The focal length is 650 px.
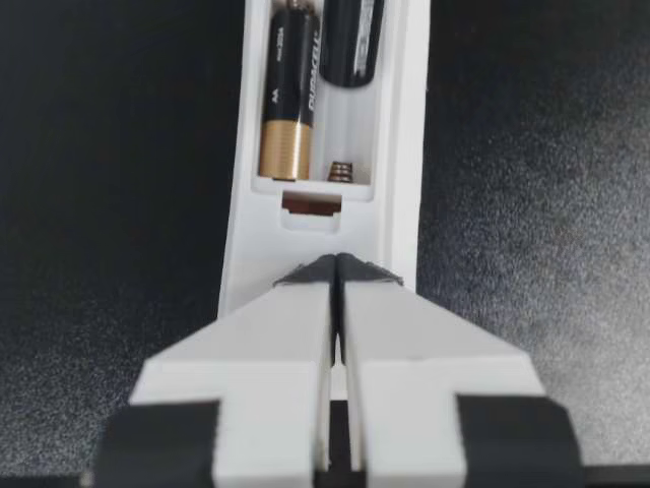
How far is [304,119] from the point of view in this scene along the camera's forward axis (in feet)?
0.622

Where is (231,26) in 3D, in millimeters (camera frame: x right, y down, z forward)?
(-40, -74, 225)

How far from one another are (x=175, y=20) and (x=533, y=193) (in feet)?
0.459

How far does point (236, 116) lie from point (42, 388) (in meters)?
0.118

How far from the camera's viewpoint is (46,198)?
8.93 inches

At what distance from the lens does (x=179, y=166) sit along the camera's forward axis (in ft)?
0.743

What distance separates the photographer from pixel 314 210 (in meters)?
0.196

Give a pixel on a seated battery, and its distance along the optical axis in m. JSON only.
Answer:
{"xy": [286, 102], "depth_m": 0.187}

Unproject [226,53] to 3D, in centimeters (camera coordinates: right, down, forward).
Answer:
(-4.1, -6.5, 22.5)

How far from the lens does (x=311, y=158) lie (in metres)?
0.197

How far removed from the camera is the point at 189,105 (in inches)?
8.89

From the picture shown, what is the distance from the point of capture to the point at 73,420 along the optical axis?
0.747 feet

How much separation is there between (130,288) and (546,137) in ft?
0.514

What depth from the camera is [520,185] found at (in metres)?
0.231

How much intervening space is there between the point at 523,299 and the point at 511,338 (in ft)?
0.047
